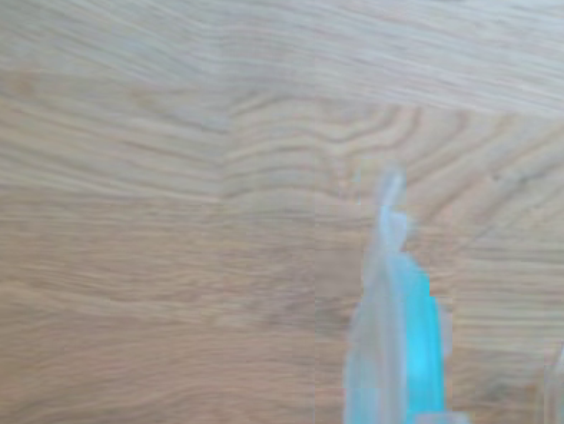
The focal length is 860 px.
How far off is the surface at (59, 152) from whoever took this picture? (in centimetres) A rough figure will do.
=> 36 centimetres.
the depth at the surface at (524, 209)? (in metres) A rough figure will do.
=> 0.37 metres.
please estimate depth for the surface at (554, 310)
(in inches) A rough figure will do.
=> 14 inches.
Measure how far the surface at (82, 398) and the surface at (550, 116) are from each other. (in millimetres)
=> 231 millimetres.
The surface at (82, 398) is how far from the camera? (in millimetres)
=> 336 millimetres.
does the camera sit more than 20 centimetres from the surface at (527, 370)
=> Yes.
